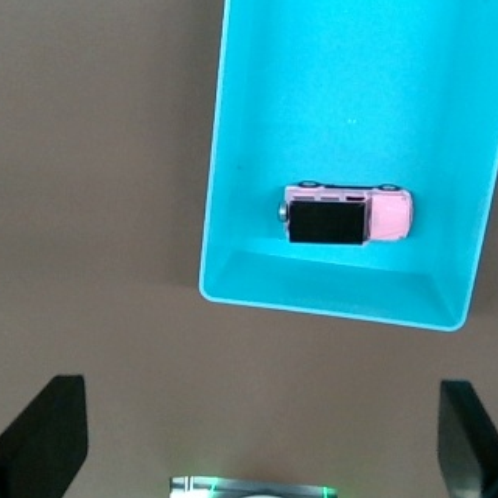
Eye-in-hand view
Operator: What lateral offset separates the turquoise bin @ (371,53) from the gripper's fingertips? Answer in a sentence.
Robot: The arm's lateral step to align the jaws with the turquoise bin is 74 mm to the right.
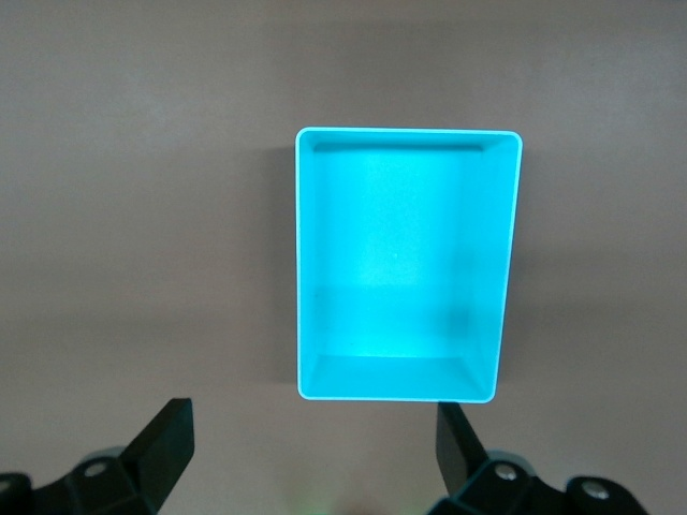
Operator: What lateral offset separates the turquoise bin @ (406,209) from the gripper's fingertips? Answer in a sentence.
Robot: The arm's lateral step to align the jaws with the turquoise bin is 91 mm to the right.
